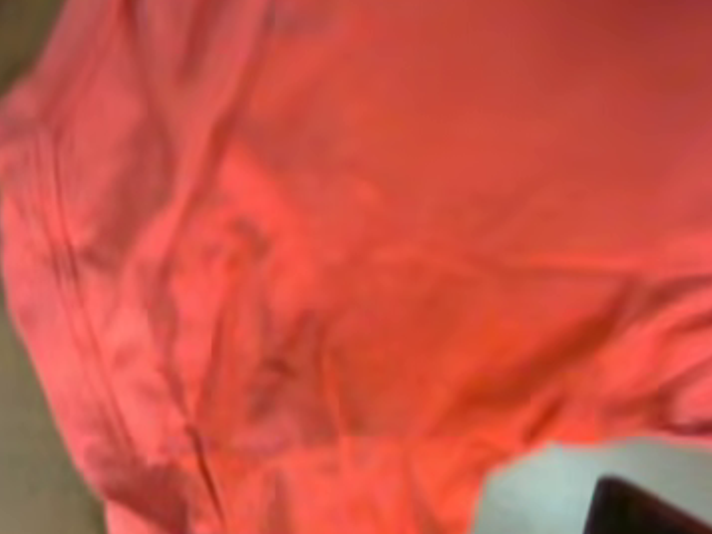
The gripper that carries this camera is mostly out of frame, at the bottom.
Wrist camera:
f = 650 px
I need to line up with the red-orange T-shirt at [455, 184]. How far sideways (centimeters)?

8.5 centimeters right

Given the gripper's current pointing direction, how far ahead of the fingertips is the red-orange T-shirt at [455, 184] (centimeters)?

22.7 centimeters

